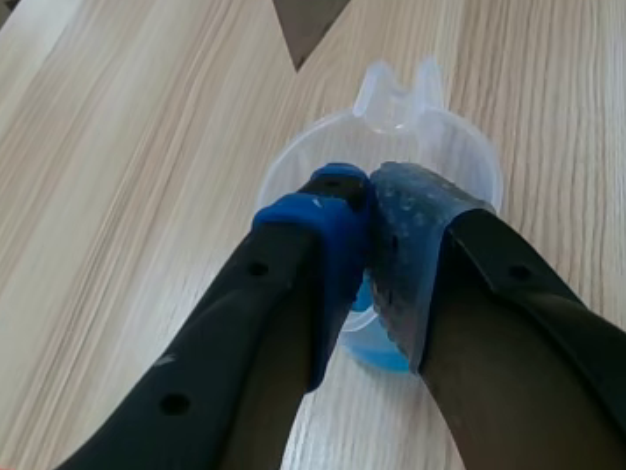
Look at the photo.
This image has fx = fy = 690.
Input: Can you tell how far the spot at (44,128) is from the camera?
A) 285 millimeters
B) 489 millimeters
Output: B
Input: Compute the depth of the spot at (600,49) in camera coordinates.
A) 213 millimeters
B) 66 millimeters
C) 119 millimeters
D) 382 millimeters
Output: D
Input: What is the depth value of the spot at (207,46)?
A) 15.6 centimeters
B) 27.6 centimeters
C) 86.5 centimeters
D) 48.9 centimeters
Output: D
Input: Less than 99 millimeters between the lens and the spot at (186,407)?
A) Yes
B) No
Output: A
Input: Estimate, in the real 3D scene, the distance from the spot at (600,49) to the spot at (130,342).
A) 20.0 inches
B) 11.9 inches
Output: B
